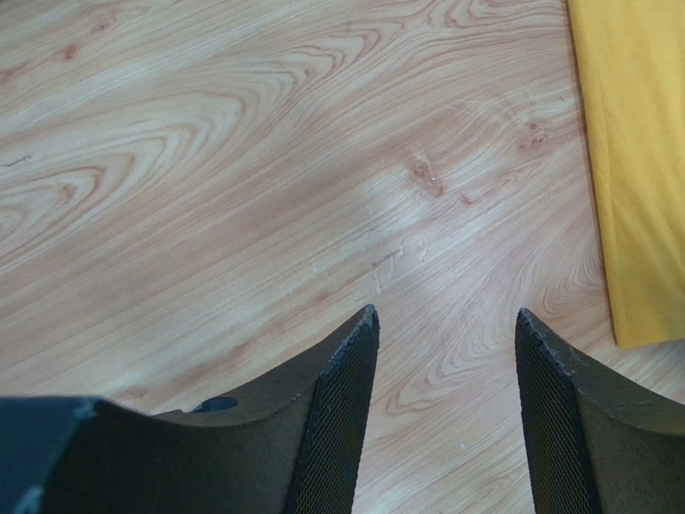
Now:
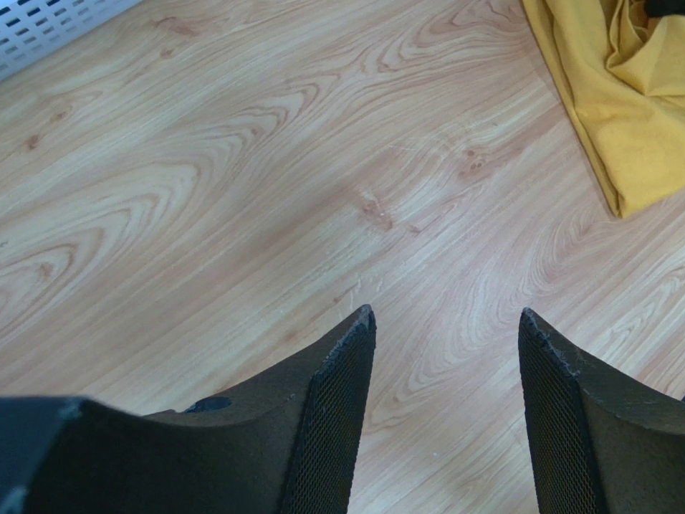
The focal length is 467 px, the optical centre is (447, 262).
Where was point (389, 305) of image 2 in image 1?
[430, 277]
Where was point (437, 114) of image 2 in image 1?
[502, 79]
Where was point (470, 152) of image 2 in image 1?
[532, 125]
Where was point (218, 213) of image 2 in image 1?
[260, 155]
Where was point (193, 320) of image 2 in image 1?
[220, 266]
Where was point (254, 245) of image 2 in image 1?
[294, 194]
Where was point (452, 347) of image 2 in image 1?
[492, 331]
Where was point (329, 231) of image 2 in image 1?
[376, 190]
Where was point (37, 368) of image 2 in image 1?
[47, 297]
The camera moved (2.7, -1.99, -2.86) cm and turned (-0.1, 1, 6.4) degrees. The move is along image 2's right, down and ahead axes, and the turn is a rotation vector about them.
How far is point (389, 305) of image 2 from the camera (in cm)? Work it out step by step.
Same point in image 1: (430, 277)
Lens distortion: small
Without the rotation = (430, 277) rotated by (0.1, -1, -6.4) degrees = (424, 278)
Shift in x = 424 - 389 = 35 px
Pixels from centre = 424 - 447 = -23 px
Depth = (focal length × move right - pixels from centre × move ahead) / shift = (467 × 2.7 - (-23) × (-2.86)) / 35 = (1260.9 - 65.78) / 35 = 1195.12 / 35 = 34.1 cm
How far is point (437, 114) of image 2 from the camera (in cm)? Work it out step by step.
Same point in image 1: (502, 79)
Lens distortion: small
Without the rotation = (502, 79) rotated by (0.1, -1, -6.4) degrees = (473, 74)
Shift in y = 74 - 114 = -40 px
Pixels from centre = 74 - 262 = -188 px
Depth = (focal length × move down - pixels from centre × move ahead) / shift = (467 × (-1.99) - (-188) × (-2.86)) / (-40) = (-929.33 - 537.68) / (-40) = -1467.01 / (-40) = 36.7 cm
